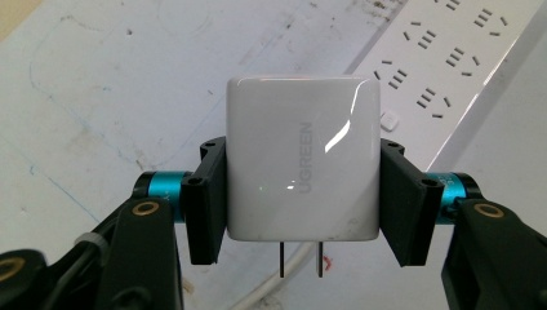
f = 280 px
Which direction, right or left, gets the white charger block near (302, 131) over to the power strip? Return JSON.
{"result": "right"}
width of the white charger block near (302, 131) less than 10 centimetres? Return JSON.
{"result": true}
To be at the power strip, must the white charger block near (302, 131) go farther from the camera or closer to it? Return JSON.
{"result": "farther"}
Assuming the power strip stays put, should the white charger block near (302, 131) be carried down or up in the picture to reach it? Return JSON.
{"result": "up"}
